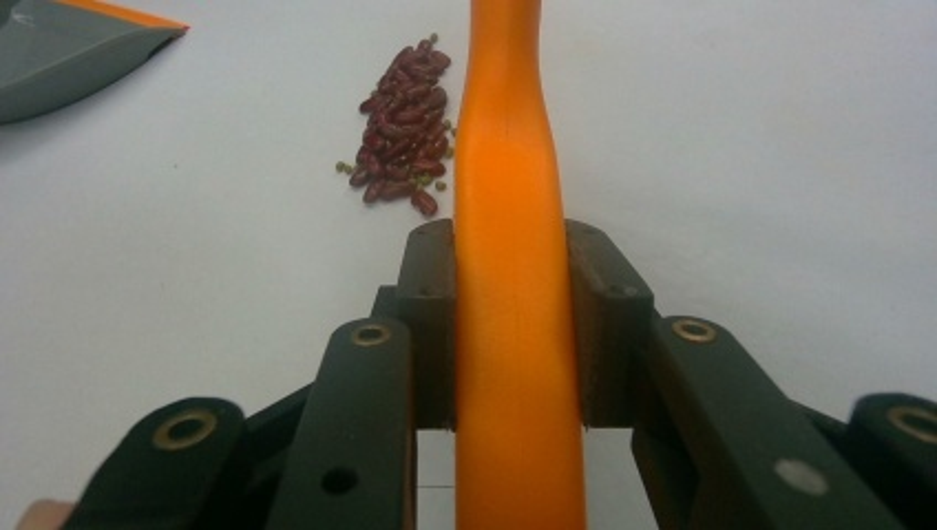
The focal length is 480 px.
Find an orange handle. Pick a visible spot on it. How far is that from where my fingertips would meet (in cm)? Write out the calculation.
Where the fingertips would meet: pixel (505, 292), depth ≈ 11.2 cm
Orange handle: pixel (518, 436), depth ≈ 7.1 cm
Forward = object depth - fingertip depth = 7.1 - 11.2 = -4.1 cm
Right of the fingertips ≈ -0.1 cm
Down from the fingertips ≈ 1.9 cm
Straight-line distance = √(forward² + right² + down²) = √((-4.1)² + (-0.1)² + 1.9²) = 4.5 cm
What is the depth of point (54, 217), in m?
0.259
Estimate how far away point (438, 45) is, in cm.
28.4
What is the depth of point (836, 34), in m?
0.240
